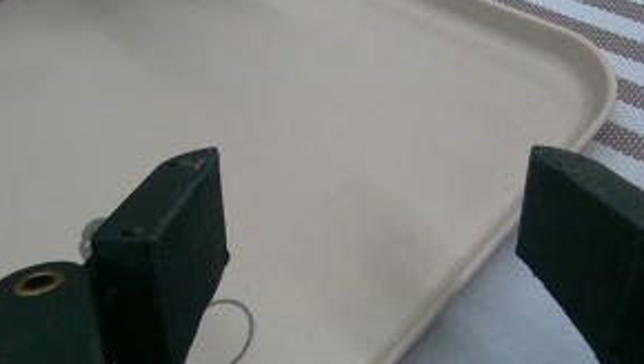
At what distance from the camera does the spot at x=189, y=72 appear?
It's about 23.8 centimeters away.
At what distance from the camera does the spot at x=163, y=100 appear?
It's about 23.0 centimeters away.
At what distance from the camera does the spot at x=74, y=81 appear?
It's about 25.3 centimeters away.
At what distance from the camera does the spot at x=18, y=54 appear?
It's about 27.7 centimeters away.
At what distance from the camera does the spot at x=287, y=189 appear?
It's about 18.5 centimeters away.
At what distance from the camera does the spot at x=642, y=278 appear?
It's about 7.3 centimeters away.
